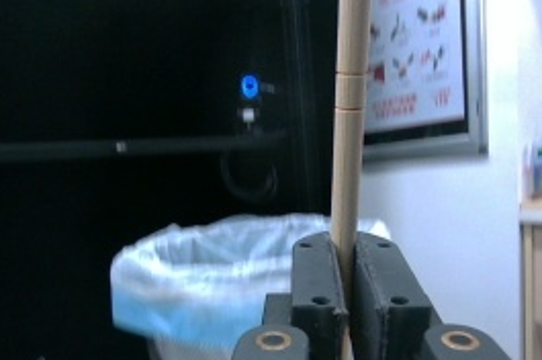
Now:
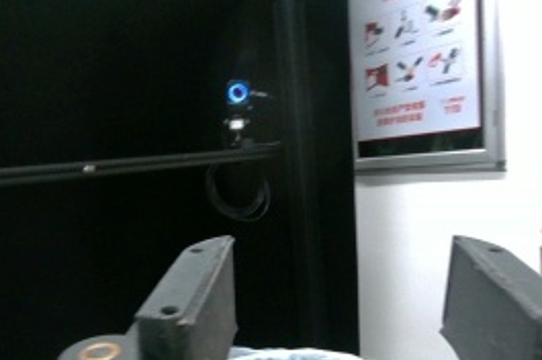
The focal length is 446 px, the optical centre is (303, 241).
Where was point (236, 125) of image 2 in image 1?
[247, 114]
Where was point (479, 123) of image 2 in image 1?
[464, 113]
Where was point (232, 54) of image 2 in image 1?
[244, 52]
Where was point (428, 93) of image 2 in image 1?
[419, 87]
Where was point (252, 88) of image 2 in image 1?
[261, 82]
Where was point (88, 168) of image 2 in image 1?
[121, 147]
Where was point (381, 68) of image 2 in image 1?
[378, 65]
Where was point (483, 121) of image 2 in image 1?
[467, 111]
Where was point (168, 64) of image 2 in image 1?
[189, 59]
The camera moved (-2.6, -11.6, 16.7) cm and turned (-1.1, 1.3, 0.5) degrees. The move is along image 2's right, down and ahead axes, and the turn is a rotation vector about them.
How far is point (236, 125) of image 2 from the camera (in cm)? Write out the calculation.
In image 1: (247, 114)
Lens distortion: small
Without the rotation = (247, 114) rotated by (1.1, -1.3, -0.5) degrees = (235, 105)
Shift in y = 105 - 125 = -20 px
Pixels from centre = 105 - 241 = -136 px
Depth = (focal length * move down - pixels from centre * move ahead) / shift = (446 * (-11.6) - (-136) * 16.7) / (-20) = (-5173.6 - (-2271.2)) / (-20) = -2902.4 / (-20) = 145.1 cm
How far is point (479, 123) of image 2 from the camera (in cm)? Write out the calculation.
In image 1: (464, 113)
Lens distortion: small
Without the rotation = (464, 113) rotated by (1.1, -1.3, -0.5) degrees = (452, 103)
Shift in x = 452 - 479 = -27 px
Pixels from centre = 452 - 303 = 149 px
Depth = (focal length * move right - pixels from centre * move ahead) / shift = (446 * (-2.6) - 149 * 16.7) / (-27) = (-1159.6 - 2488.3) / (-27) = -3647.9 / (-27) = 135.1 cm
